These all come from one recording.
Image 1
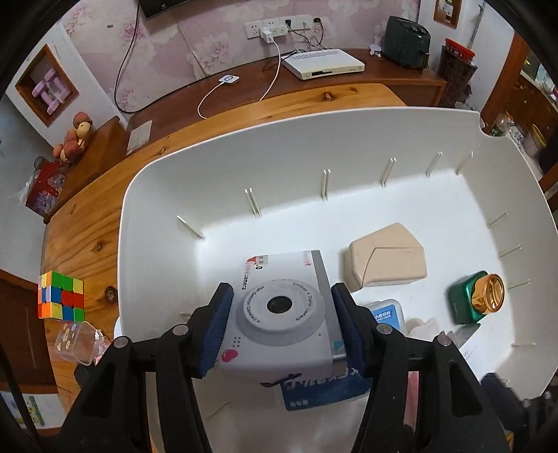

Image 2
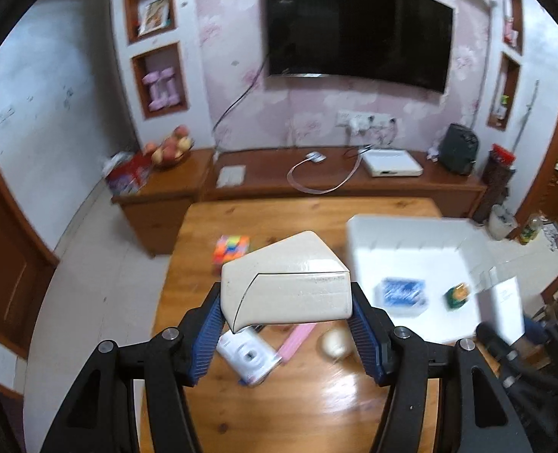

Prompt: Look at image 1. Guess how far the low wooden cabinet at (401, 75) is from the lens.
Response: 70.8 cm.

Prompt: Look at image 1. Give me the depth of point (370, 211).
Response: 17.2 cm.

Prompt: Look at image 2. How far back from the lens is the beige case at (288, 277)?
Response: 10.0 cm.

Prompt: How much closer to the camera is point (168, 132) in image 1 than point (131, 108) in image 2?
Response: 29.1 cm.

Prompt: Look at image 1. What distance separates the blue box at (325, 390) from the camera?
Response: 9.9 cm.

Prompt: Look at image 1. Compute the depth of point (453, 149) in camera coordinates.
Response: 14.7 cm.

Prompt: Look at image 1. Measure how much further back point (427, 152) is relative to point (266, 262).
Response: 2.3 cm.

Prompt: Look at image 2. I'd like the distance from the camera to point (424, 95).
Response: 107.1 cm.

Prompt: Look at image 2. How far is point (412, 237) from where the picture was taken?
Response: 41.7 cm.

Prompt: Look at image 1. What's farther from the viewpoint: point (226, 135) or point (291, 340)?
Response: Point (226, 135).

